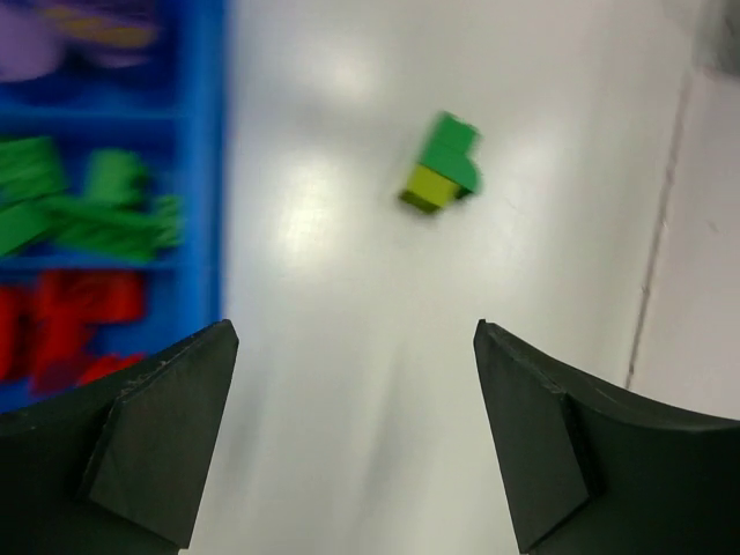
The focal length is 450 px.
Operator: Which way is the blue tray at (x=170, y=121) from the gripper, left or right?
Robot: Left.
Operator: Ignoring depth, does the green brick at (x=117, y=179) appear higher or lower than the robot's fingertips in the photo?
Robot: Higher.
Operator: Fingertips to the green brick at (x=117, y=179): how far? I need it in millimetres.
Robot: 204mm.
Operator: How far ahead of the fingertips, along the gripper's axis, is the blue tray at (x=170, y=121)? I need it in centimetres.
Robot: 16cm.
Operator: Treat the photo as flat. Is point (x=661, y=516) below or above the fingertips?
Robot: Below.
